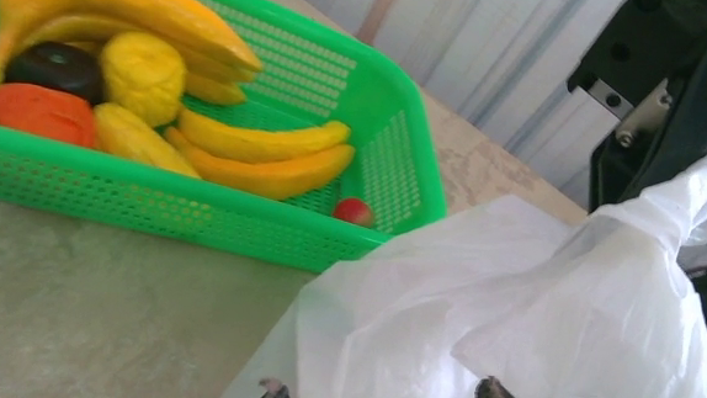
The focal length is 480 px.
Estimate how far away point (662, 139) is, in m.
0.131
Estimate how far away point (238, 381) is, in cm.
32.7
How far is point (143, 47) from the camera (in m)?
0.376
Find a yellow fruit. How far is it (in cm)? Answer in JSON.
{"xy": [125, 137], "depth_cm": 34.5}
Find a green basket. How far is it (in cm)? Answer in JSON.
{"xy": [322, 75], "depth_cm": 49.9}
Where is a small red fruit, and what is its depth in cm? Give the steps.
Position in the image: (351, 211)
Edges: (338, 205), (373, 217)
Size in pixels = sqrt((373 - 338)**2 + (217 - 205)**2) = 37 px
Physical size ~ 3.3 cm
Depth = focal length * physical size / size in pixels = 480 * 3.3 / 37 = 42.8 cm
